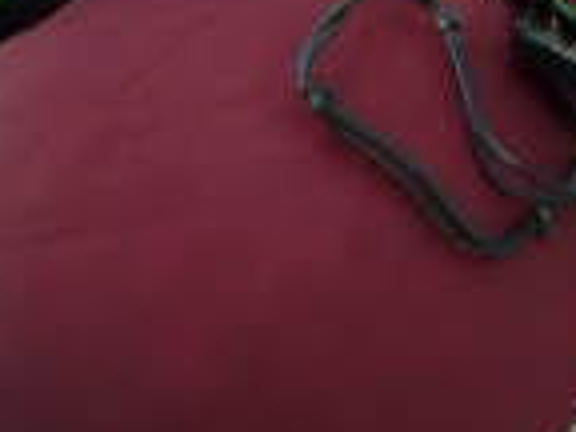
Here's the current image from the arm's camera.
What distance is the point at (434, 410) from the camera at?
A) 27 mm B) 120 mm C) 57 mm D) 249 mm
B)
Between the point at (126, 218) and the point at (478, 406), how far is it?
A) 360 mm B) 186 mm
B)
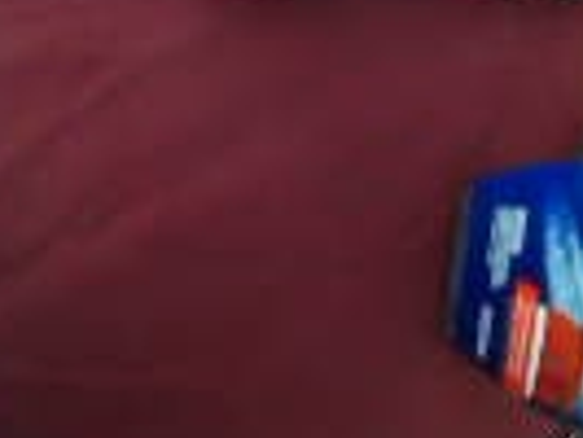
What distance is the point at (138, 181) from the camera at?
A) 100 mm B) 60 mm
A)
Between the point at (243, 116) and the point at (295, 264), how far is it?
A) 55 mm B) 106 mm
A)
